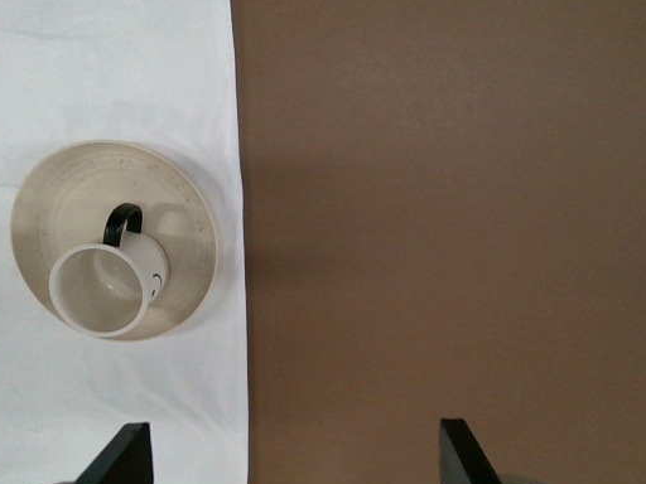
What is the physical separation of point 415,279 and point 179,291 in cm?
27.0

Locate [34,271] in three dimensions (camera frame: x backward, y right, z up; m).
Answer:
(-0.551, -0.326, -0.034)

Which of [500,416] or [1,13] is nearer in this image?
[1,13]

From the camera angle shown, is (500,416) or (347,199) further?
(500,416)

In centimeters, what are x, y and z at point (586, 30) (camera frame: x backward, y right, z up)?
(-49.1, 26.6, 21.4)

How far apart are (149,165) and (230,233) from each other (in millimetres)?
113

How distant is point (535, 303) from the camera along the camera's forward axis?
560 millimetres

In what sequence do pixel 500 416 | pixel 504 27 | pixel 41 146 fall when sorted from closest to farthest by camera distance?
pixel 504 27 → pixel 41 146 → pixel 500 416

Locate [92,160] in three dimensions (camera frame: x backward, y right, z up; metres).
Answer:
(-0.529, -0.249, 0.088)

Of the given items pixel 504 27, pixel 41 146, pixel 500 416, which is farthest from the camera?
pixel 500 416

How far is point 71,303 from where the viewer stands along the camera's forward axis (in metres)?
0.504

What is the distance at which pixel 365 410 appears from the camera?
1.966 feet

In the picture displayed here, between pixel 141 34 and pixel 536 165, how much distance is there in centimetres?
43.6

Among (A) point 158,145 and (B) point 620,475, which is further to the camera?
(B) point 620,475

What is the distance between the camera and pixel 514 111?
511 millimetres

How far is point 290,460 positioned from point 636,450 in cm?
43.8

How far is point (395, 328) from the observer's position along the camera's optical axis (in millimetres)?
572

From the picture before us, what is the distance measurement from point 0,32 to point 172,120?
0.193m

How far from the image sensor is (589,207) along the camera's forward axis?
1.746ft

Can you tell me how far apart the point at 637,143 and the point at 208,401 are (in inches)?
22.50

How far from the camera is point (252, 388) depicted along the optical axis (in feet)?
1.957

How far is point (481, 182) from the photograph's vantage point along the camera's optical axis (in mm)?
530

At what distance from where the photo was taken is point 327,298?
566mm
